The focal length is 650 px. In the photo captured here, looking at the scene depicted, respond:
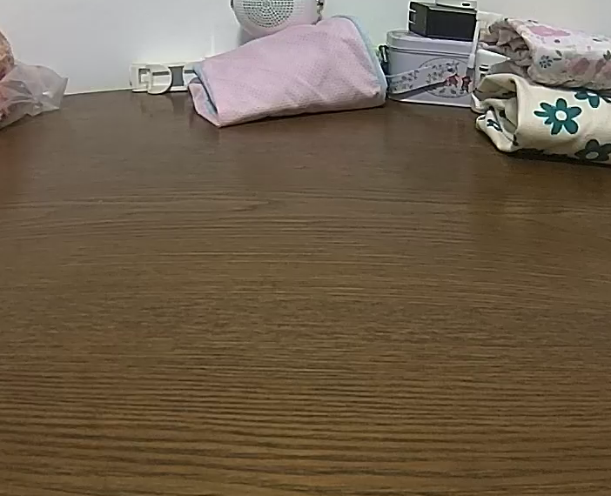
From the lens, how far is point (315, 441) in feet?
0.62

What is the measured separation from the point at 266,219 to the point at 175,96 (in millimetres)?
334

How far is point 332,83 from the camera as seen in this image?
53.7 cm

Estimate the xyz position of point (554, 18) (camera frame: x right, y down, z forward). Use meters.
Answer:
(0.259, -0.256, 0.627)

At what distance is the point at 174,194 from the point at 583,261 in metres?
0.23

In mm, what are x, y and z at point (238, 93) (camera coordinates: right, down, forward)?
(-53, -128, 521)

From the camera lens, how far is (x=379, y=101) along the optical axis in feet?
1.85

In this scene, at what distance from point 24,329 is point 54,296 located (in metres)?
0.03

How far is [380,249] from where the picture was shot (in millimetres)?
309

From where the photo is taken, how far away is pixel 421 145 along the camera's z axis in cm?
46.8

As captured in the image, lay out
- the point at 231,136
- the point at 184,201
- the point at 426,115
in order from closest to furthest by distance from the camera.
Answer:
the point at 184,201
the point at 231,136
the point at 426,115

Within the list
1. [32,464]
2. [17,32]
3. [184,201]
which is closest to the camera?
[32,464]

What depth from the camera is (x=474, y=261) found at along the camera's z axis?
0.985ft

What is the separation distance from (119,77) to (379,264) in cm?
48.7

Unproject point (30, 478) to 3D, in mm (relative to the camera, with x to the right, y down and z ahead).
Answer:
(-83, 65, 171)

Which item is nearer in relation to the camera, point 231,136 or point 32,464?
point 32,464

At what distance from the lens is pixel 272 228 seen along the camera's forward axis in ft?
1.08

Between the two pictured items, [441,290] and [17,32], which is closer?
[441,290]

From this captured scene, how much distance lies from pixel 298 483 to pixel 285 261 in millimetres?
136

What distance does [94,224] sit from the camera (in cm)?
33.8

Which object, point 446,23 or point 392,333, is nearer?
point 392,333

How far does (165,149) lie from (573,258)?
28.5 cm

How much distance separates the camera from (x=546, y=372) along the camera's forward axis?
0.732 ft
